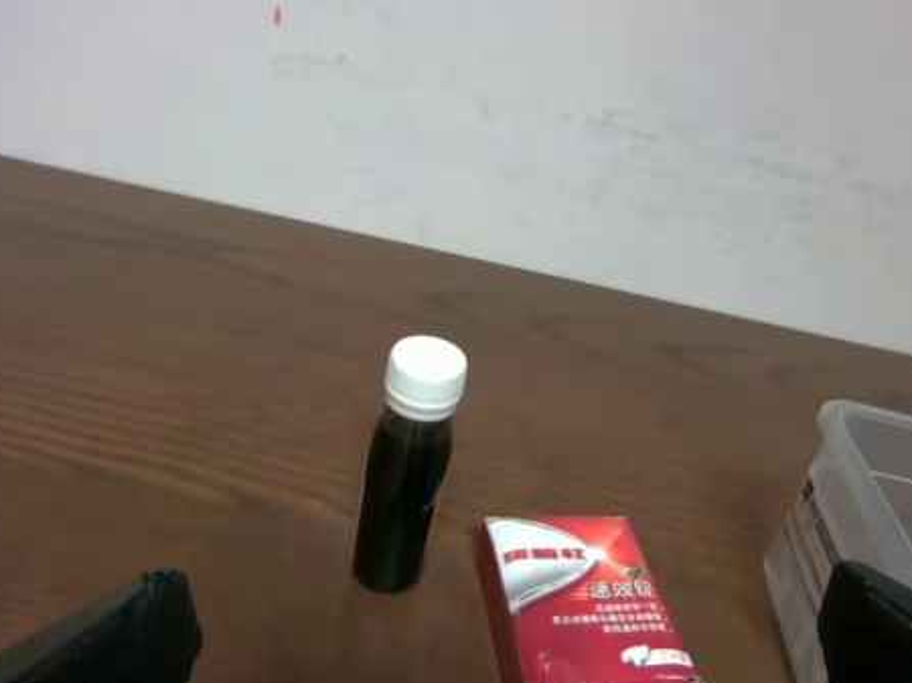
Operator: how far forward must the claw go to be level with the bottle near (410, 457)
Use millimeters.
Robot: 139 mm.
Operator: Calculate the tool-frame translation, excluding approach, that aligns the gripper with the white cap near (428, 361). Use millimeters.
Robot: Left by 23 mm / down by 31 mm.
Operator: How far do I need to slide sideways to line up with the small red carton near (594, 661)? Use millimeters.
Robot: Right by 39 mm.
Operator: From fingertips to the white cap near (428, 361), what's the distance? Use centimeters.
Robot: 15.0 cm.
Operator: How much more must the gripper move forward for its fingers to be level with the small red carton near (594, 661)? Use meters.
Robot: 0.100 m.
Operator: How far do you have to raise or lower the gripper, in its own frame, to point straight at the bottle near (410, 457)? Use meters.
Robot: Down by 0.069 m.
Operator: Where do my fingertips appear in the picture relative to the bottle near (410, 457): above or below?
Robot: Below.
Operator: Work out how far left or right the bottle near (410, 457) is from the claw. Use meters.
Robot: Left by 0.031 m.
